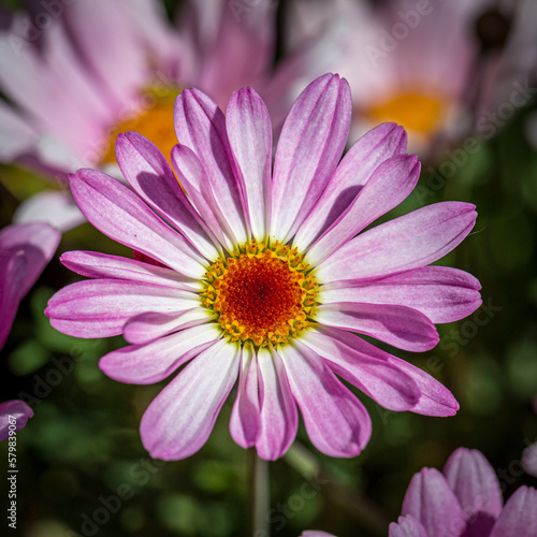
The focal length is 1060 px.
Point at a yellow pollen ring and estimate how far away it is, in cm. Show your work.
Location: (261, 294)
Edges: (204, 289), (316, 299)
Span in the image = sqrt((316 - 204)^2 + (299 - 289)^2) = 112 px
Actual span: about 1.5 cm
Distance = focal length * actual span / span in the image = 1060 * 1.5 / 112 = 14.2 cm
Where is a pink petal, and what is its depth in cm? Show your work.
Location: (309, 151)
Edges: (279, 240), (335, 76)
Span in the image = sqrt((335 - 279)^2 + (240 - 76)^2) = 173 px
Actual span: about 2.2 cm
Distance = focal length * actual span / span in the image = 1060 * 2.2 / 173 = 13.5 cm
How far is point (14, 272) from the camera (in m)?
0.136
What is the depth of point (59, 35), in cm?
18.0
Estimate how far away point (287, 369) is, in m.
0.139
